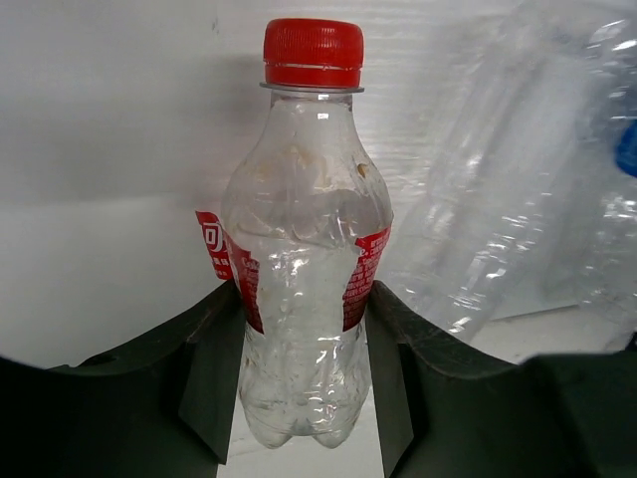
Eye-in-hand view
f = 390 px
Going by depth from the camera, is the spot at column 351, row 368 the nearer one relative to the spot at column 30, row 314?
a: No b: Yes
b: Yes
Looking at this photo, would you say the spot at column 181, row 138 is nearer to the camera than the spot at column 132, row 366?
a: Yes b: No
b: No
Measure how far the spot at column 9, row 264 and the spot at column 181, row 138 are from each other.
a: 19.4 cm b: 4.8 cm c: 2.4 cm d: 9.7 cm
d: 9.7 cm
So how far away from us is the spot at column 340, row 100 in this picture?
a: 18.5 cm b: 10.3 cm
b: 10.3 cm
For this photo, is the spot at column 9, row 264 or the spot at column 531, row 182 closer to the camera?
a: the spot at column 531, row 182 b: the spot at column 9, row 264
b: the spot at column 9, row 264
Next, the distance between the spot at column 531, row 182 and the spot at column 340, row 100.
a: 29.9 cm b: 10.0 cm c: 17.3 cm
c: 17.3 cm
